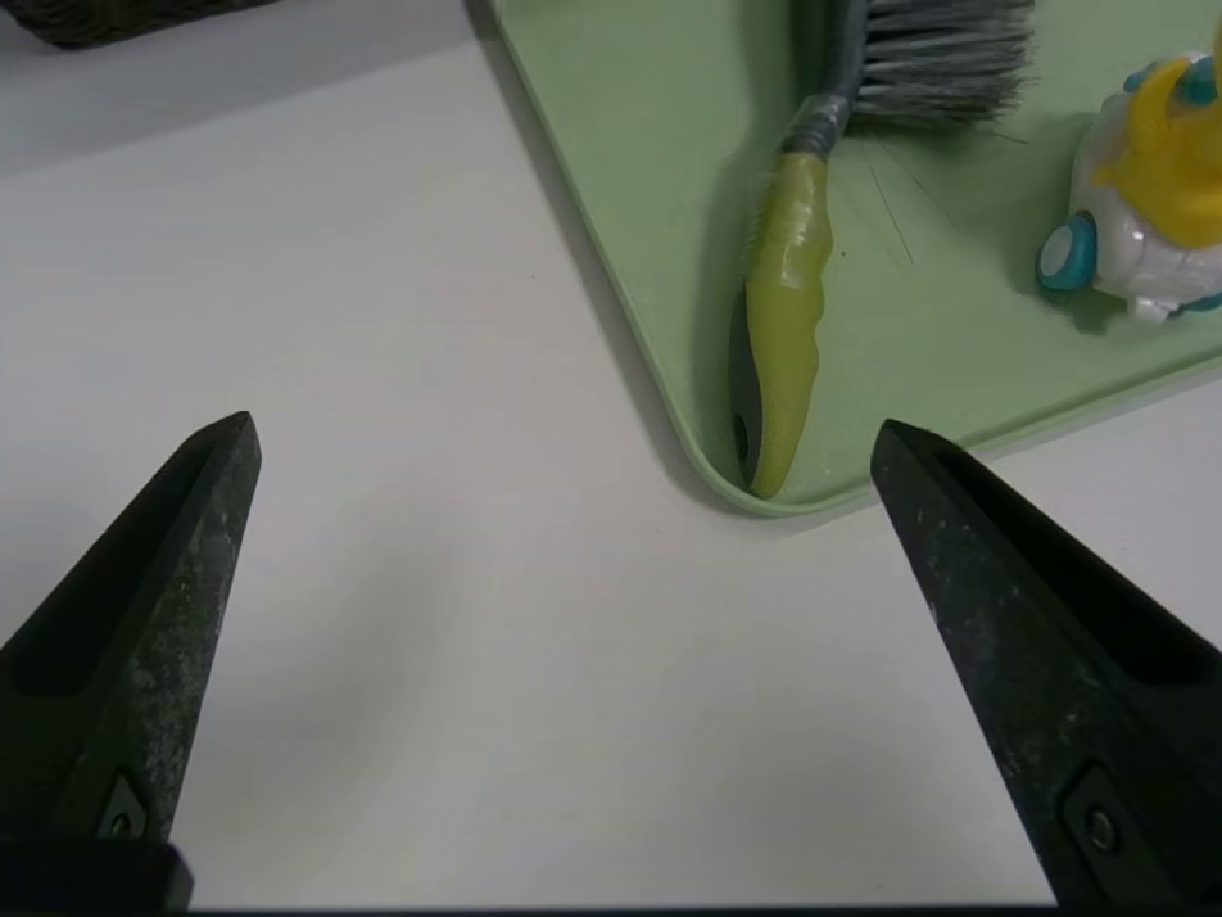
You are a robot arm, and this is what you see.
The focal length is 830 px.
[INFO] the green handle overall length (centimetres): 11.7
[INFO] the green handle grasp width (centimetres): 2.6
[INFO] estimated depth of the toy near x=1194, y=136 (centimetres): 25.1
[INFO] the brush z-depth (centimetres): 28.6
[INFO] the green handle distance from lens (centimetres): 26.6
